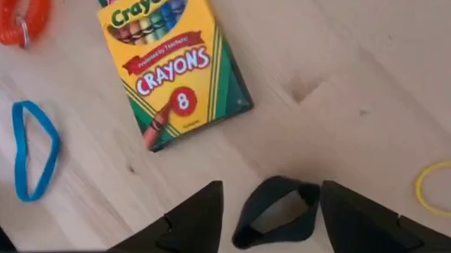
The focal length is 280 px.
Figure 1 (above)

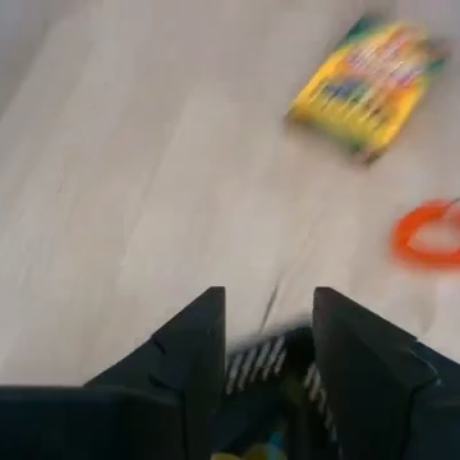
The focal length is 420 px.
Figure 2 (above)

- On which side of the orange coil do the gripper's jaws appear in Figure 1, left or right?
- Right
